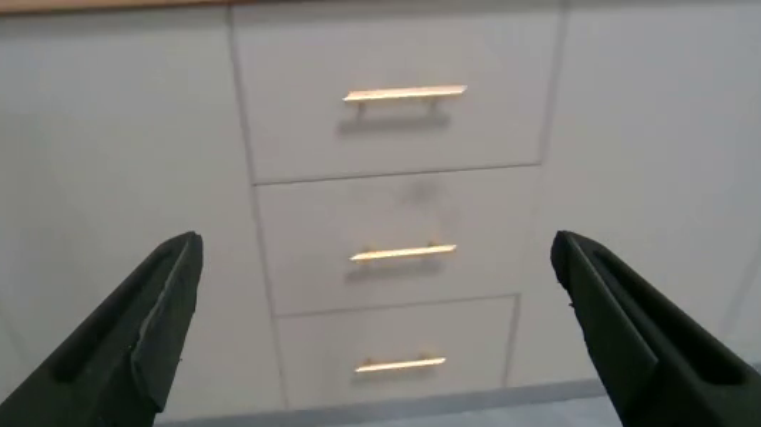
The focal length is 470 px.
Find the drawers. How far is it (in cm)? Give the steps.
Pixel: (399, 227)
Edge pixels: (267, 250), (530, 229)
Span in the image = √((530 - 267)² + (250 - 229)²) = 264 px
Actual span ≈ 40.9 cm
Distance from the camera = focal length × actual span / span in the image = 470 × 40.9 / 264 = 72.8 cm
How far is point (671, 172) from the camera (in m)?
0.703
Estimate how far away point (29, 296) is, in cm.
71.4
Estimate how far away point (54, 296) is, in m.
0.718
